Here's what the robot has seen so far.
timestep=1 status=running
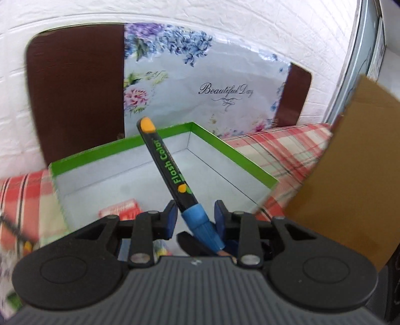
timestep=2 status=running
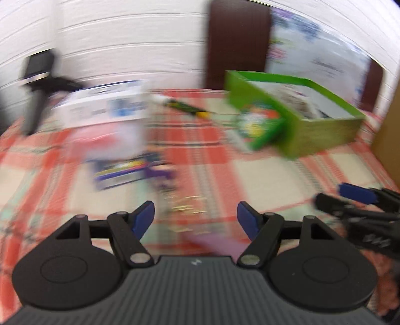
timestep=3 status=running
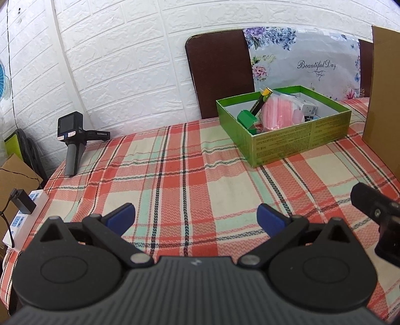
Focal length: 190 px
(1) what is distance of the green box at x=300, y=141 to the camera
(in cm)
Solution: approx. 31.1 cm
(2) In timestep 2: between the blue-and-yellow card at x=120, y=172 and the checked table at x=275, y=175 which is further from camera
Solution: the checked table
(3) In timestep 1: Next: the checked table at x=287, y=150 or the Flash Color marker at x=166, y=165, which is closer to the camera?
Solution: the Flash Color marker
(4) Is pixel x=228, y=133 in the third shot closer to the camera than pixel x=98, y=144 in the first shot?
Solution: no
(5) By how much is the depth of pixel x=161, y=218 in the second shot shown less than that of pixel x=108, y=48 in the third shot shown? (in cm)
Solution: 25.0 cm
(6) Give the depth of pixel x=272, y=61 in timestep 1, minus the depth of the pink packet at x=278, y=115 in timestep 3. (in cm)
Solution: 9.0 cm
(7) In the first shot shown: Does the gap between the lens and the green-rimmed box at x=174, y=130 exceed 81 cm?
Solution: no
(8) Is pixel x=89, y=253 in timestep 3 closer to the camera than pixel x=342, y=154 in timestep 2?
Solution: yes
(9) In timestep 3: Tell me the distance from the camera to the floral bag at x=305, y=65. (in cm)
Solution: approx. 44.1 cm
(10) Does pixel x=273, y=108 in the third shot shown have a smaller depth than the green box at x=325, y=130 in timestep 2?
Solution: no
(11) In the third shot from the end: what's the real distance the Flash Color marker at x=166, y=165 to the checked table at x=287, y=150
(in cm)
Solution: approx. 45.7 cm
